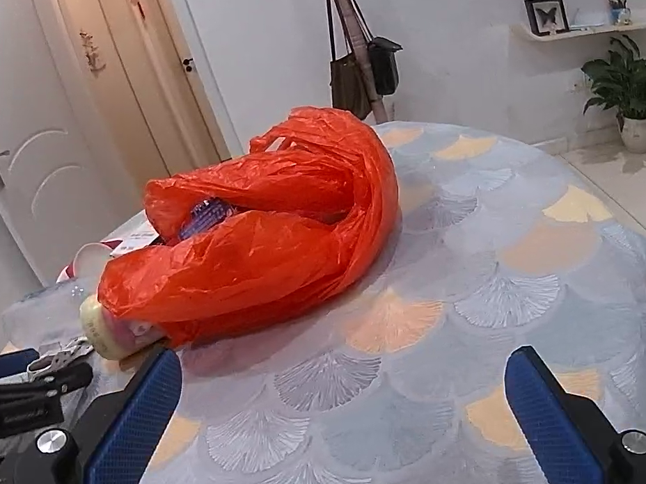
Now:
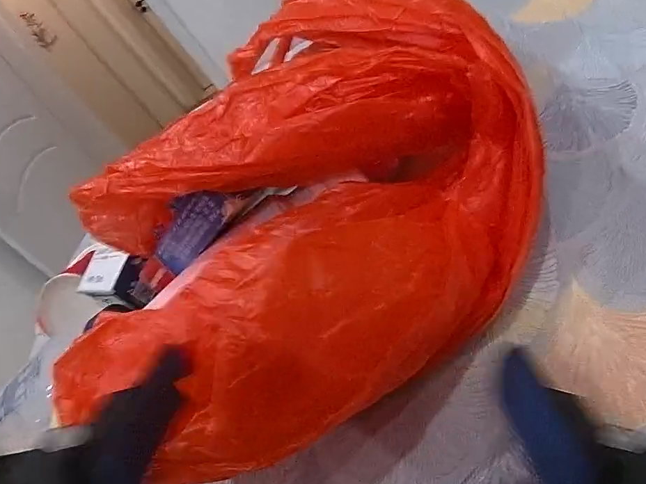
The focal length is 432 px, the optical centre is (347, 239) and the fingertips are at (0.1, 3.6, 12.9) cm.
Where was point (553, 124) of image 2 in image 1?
[417, 216]
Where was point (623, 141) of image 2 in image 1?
[451, 228]
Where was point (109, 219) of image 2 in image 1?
[164, 203]
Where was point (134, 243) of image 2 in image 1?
[170, 224]
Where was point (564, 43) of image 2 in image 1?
[453, 173]
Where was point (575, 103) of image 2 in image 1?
[437, 207]
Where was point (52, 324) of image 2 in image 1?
[79, 272]
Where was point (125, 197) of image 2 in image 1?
[182, 191]
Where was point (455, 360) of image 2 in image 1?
[316, 311]
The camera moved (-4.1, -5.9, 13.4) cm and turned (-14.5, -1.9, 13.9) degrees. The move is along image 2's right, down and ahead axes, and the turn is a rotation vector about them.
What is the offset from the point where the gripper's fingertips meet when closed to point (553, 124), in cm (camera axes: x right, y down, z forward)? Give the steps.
Same point in image 1: (417, 216)
Lens distortion: too large to triangulate
Depth by eye ≈ 16.8 cm
Right of the camera ≈ 9.0 cm
Down from the camera ≈ -5.0 cm
From the fingertips = (right, down, depth) - fingertips = (9.0, -5.0, 16.8) - (0.1, 3.6, 12.9) = (8.9, -8.6, 3.9) cm
Would the fingertips close on that exact spot? no
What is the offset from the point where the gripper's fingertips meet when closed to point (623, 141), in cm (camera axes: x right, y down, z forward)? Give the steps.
Same point in image 1: (451, 228)
Lens distortion: too large to triangulate
Depth by eye ≈ 14.4 cm
Right of the camera ≈ 11.1 cm
Down from the camera ≈ -3.9 cm
From the fingertips = (right, down, depth) - fingertips = (11.1, -3.9, 14.4) - (0.1, 3.6, 12.9) = (11.0, -7.5, 1.5) cm
Would the fingertips close on that exact spot? no
